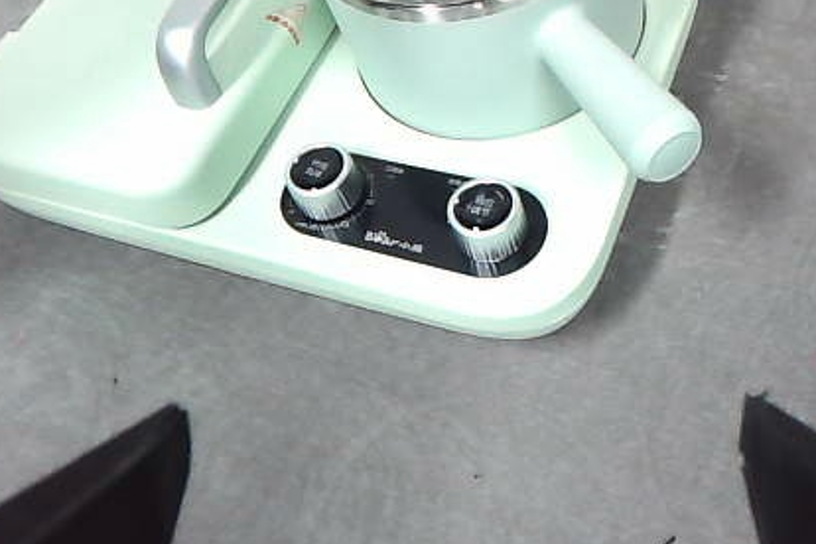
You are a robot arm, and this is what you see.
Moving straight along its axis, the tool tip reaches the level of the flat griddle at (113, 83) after 34.8 centimeters.
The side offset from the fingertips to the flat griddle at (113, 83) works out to 17.9 centimeters to the left.
